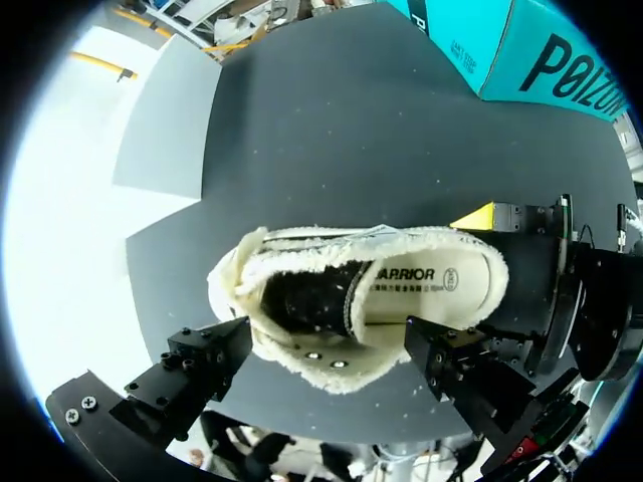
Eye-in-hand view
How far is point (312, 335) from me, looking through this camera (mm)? It's 137 mm away.
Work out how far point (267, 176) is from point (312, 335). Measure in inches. About 6.8 in apart.
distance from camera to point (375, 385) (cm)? 18.3 cm, roughly.
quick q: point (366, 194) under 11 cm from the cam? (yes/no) No.
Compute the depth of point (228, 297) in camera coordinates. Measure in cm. About 13.4 cm.
